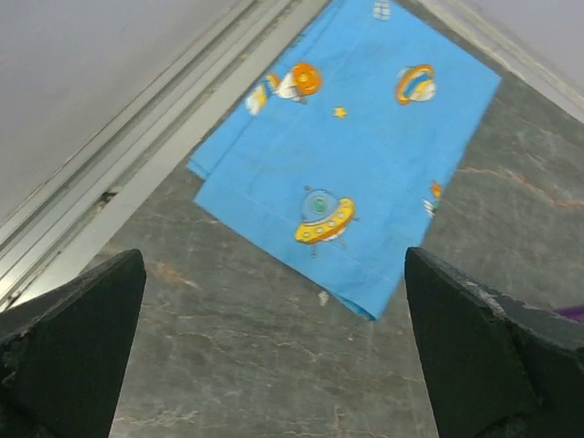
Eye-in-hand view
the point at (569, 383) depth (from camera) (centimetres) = 7
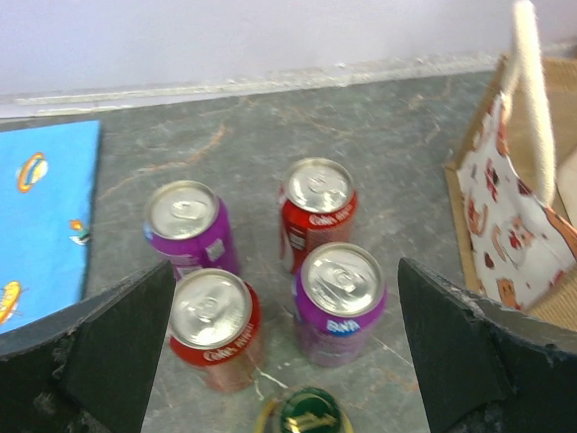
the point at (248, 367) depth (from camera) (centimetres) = 28
